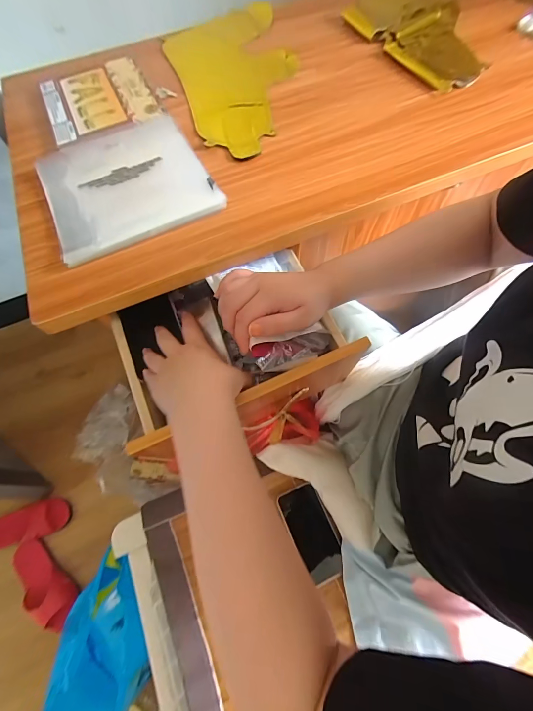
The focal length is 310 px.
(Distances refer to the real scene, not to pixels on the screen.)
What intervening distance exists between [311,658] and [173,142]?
565 mm

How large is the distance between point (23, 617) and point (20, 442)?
0.501m

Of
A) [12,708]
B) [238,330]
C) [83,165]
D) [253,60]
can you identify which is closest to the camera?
[238,330]

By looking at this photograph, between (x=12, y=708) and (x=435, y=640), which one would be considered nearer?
(x=435, y=640)

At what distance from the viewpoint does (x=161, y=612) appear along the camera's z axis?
19.83 inches

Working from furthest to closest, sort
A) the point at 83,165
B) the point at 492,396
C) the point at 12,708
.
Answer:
1. the point at 12,708
2. the point at 83,165
3. the point at 492,396

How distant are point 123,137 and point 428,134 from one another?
424 mm

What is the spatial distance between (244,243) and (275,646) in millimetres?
364

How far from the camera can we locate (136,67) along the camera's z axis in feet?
1.696

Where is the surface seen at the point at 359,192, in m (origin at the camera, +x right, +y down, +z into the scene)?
(0.118, -0.207, 0.400)

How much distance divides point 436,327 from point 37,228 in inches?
23.60

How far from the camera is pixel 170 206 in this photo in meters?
0.401

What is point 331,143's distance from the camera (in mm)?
438

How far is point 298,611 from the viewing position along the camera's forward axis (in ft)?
0.719

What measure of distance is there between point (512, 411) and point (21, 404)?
141.2 cm

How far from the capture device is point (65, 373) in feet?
4.054

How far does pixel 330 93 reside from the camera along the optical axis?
1.597ft

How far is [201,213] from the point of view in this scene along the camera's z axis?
0.393 meters

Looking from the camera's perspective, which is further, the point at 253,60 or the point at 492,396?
the point at 253,60

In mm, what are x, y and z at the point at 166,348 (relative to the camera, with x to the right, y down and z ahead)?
(-113, -8, 354)

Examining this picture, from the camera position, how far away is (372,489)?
1.493 ft

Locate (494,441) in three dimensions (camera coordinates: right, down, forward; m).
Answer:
(0.167, 0.063, 0.230)

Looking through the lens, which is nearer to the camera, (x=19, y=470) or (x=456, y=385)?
(x=456, y=385)
